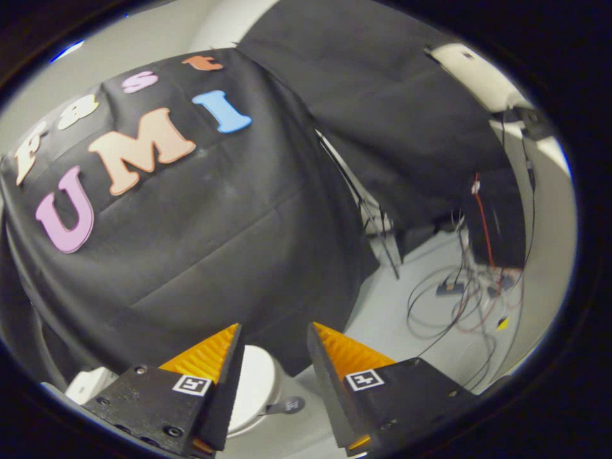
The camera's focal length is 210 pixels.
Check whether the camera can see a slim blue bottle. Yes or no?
No

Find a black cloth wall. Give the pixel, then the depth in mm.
(221, 242), 572 millimeters

